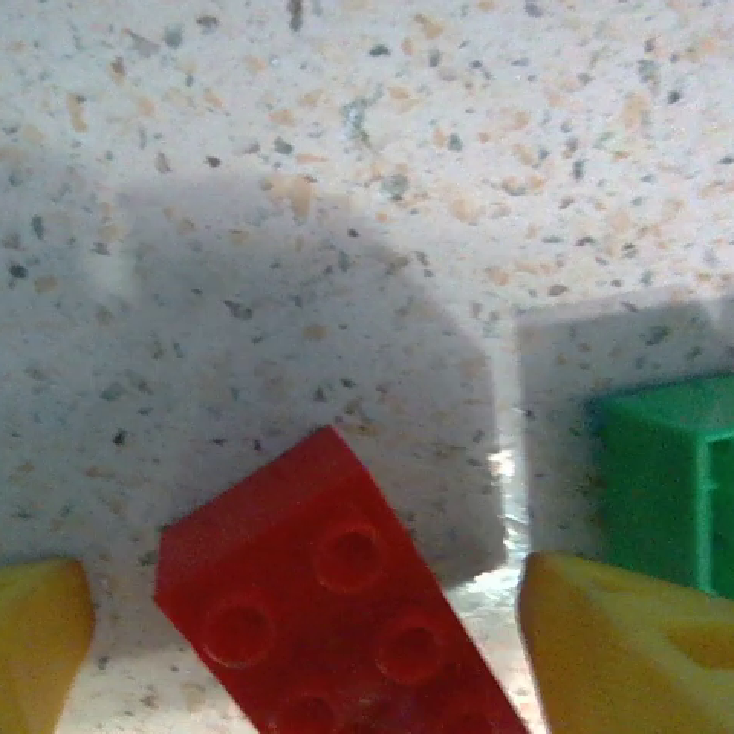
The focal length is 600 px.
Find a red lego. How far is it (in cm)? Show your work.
Location: (297, 584)
Edge pixels: (236, 700), (432, 575)
Span in pixels = sqrt((432 - 236)^2 + (700 - 575)^2) = 232 px
Real span: about 3.1 cm
Distance from the camera = focal length * real span / span in pixels = 600 * 3.1 / 232 = 8.0 cm
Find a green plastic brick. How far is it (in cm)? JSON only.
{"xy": [688, 457], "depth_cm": 7.9}
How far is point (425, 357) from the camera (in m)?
0.093
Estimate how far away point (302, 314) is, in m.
0.089
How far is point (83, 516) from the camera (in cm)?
8.9
